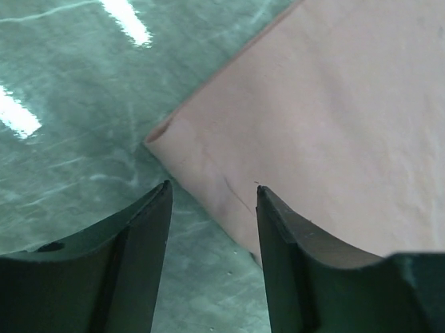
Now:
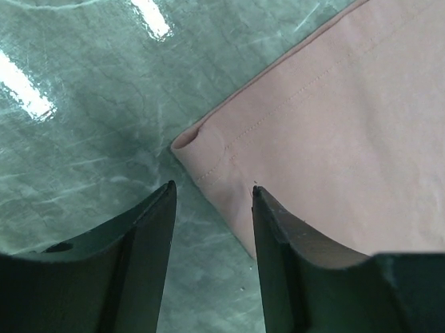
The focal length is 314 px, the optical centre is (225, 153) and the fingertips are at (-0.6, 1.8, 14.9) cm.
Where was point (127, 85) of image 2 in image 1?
[96, 87]
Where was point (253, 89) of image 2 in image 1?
[218, 80]
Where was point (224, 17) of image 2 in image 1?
[182, 15]
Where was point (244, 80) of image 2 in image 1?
[208, 73]
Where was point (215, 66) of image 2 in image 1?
[178, 62]
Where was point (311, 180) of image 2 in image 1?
[283, 163]
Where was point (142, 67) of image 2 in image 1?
[109, 69]
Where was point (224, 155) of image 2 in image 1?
[196, 146]
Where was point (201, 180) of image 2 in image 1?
[176, 171]
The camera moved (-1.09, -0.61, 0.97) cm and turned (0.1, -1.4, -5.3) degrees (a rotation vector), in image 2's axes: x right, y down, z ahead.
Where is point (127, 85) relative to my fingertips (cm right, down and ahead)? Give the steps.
Same point in image 1: (96, 87)
Lens distortion: small
With the camera's turn undone = (96, 87) rotated by (-0.1, 1.4, 5.3) degrees = (111, 77)
Parallax in x = 111 − 127 = -16 px
Pixels from centre = 111 − 225 = -114 px
Depth = (focal length × move right − pixels from centre × move ahead) ÷ parallax = (314 × (-1.09) − (-114) × 0.97) ÷ (-16) = (-342.26 − (-110.58)) ÷ (-16) = -231.68 ÷ (-16) = 14.5 cm
Right of the camera = (x − centre x) × depth ÷ focal length = (127 − 225) × 14.5 ÷ 314 = -4.5 cm
Down from the camera = (y − centre y) × depth ÷ focal length = (85 − 153) × 14.5 ÷ 314 = -3.1 cm
From the fingertips = (right, down, depth) − fingertips = (-4.5, -3.1, 14.5) − (-0.6, 1.8, 14.9) = (-3.9, -4.9, -0.4) cm
Would the fingertips close on that exact spot? no
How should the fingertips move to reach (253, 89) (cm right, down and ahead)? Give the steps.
Same point in image 1: (218, 80)
Lens distortion: small
With the camera's turn undone = (218, 80) rotated by (-0.1, 1.4, 5.3) degrees = (232, 81)
Parallax in x = 232 − 253 = -21 px
Pixels from centre = 232 − 225 = 7 px
Depth = (focal length × move right − pixels from centre × move ahead) ÷ parallax = (314 × (-1.09) − 7 × 0.97) ÷ (-21) = (-342.26 − 6.79) ÷ (-21) = -349.05 ÷ (-21) = 16.6 cm
Right of the camera = (x − centre x) × depth ÷ focal length = (253 − 225) × 16.6 ÷ 314 = 1.5 cm
Down from the camera = (y − centre y) × depth ÷ focal length = (89 − 153) × 16.6 ÷ 314 = -3.4 cm
From the fingertips = (right, down, depth) − fingertips = (1.5, -3.4, 16.6) − (-0.6, 1.8, 14.9) = (2.1, -5.2, 1.7) cm
Would the fingertips close on that exact spot? no
